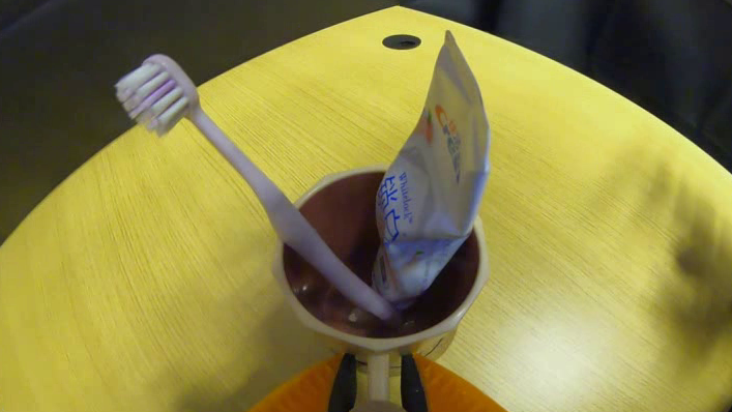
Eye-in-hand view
Does the camera see the spot at pixel (140, 62) from a shorter distance than the spot at pixel (458, 337)? (Y/N)
N
How far into the scene is the spot at pixel (595, 74), counting from the camera? Round it.
0.57 m
Along the camera's depth axis, how much farther is the spot at pixel (520, 208) than the spot at pixel (199, 353)? Round it.
0.05 m
What's the depth of the spot at pixel (113, 112) in this frame? Round it.
0.29 m
How long would a straight line from the spot at pixel (168, 112) to the spot at pixel (113, 112) be? Round it.
0.32 m
Now find how far the spot at pixel (595, 74) is from the spot at pixel (458, 337). Round it.
0.75 m
Tell me the distance from the viewpoint to the spot at pixel (168, 112). Round it.
0.09 m
